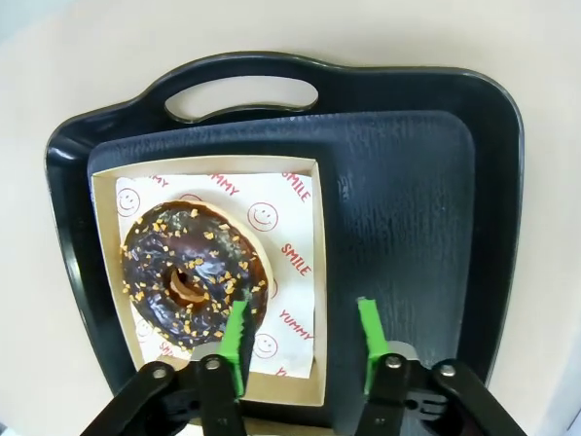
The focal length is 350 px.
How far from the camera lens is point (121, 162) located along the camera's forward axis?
0.210 m

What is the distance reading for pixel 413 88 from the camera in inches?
6.13

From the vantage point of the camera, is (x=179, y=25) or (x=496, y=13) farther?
(x=179, y=25)

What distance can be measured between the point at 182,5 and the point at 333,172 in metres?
0.134

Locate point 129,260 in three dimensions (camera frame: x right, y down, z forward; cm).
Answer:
(-8.4, 2.2, 17.2)

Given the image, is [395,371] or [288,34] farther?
[288,34]

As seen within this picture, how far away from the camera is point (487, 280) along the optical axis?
0.173 metres

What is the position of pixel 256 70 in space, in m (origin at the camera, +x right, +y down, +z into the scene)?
(-0.016, -0.070, 0.157)

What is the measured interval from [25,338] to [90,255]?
7.95 inches

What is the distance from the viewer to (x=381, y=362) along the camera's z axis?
10.0cm

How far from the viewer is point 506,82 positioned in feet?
0.505

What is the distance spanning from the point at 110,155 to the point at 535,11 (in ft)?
0.899

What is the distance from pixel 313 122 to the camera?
0.593ft

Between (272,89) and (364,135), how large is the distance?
2.13 inches

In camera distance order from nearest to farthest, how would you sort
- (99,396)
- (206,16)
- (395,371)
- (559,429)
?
(395,371)
(206,16)
(559,429)
(99,396)

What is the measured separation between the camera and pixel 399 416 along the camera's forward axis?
7.6cm

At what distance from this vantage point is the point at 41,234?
0.810 ft

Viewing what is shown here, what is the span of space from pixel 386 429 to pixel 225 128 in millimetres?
167

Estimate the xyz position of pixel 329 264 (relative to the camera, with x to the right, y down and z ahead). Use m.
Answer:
(0.022, 0.026, 0.200)

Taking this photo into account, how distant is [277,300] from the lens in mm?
191

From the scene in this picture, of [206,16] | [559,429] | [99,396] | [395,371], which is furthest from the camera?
[99,396]

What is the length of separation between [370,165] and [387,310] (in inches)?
3.43

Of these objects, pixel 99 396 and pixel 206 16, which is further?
pixel 99 396
